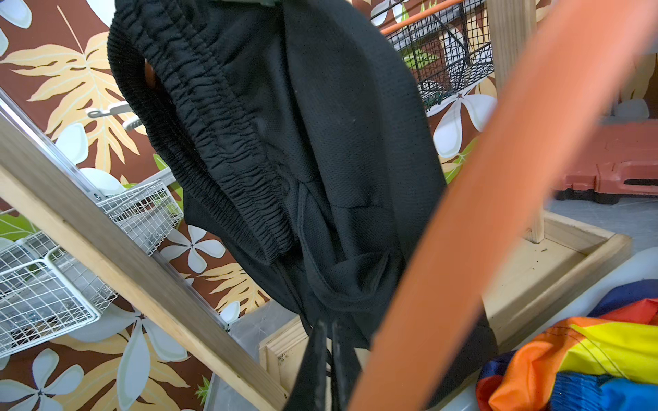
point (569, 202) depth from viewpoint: 17.8 inches
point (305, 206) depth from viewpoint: 6.3 inches
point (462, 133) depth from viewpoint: 23.4 inches
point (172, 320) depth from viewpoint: 9.7 inches
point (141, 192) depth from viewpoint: 18.5 inches
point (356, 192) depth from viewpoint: 6.1 inches
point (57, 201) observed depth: 7.6 inches
